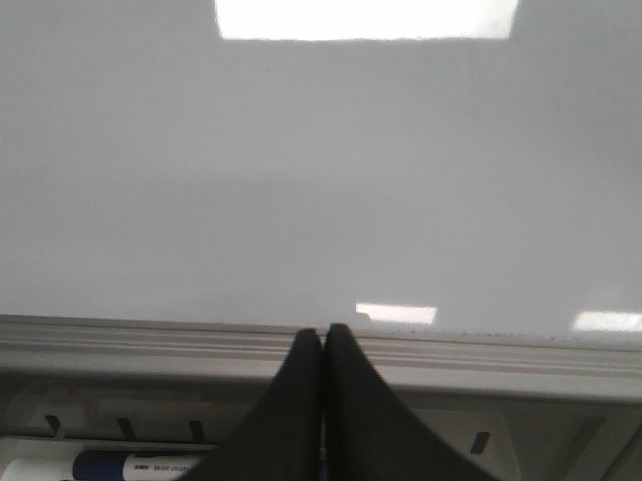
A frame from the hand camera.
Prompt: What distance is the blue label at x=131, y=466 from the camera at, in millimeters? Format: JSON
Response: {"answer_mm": 276}

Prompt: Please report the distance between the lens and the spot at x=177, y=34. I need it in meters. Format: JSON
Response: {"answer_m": 0.19}

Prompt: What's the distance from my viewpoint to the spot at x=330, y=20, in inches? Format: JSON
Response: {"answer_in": 7}

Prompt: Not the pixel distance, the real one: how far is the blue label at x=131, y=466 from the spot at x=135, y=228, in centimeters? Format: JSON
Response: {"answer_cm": 17}

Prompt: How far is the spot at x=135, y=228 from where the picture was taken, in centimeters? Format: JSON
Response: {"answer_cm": 18}

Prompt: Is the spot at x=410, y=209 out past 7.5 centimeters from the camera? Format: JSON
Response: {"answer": true}

